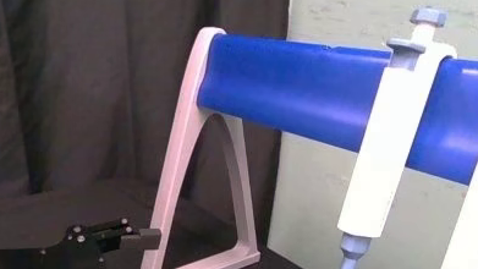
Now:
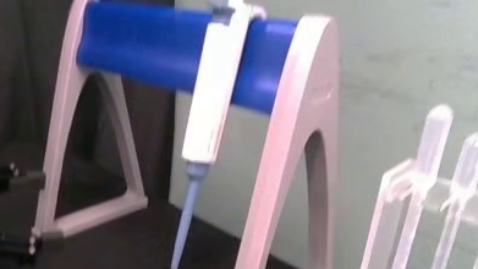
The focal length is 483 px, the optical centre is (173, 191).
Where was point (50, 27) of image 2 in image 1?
[156, 60]
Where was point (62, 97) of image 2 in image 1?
[179, 140]
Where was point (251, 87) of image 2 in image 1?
[435, 146]
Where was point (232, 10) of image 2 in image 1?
[421, 51]
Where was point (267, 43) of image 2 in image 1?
[460, 92]
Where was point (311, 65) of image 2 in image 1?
out of view
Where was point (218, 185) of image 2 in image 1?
[326, 231]
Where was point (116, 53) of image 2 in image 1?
[246, 95]
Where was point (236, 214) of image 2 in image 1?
hidden
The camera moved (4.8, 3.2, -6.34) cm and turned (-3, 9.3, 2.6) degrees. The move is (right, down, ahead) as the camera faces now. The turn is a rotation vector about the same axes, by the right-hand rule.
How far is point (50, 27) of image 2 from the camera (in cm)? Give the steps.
Match in image 1: (156, 60)
Lens distortion: small
Corrected for the turn = (156, 60) rotated by (3, -9.3, -2.6) degrees = (69, 32)
Disparity in x = 69 − 50 = 19 px
Pixels from centre = 69 − 173 = -104 px
Depth = (focal length × move right − pixels from centre × move ahead) / disparity = (483 × 4.8 − (-104) × (-6.34)) / 19 = (2318.4 − 659.36) / 19 = 1659.04 / 19 = 87.3 cm
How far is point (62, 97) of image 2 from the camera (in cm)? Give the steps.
Match in image 1: (179, 140)
Lens distortion: small
Corrected for the turn = (179, 140) rotated by (3, -9.3, -2.6) degrees = (97, 115)
Disparity in x = 97 − 62 = 35 px
Pixels from centre = 97 − 173 = -76 px
Depth = (focal length × move right − pixels from centre × move ahead) / disparity = (483 × 4.8 − (-76) × (-6.34)) / 35 = (2318.4 − 481.84) / 35 = 1836.56 / 35 = 52.5 cm
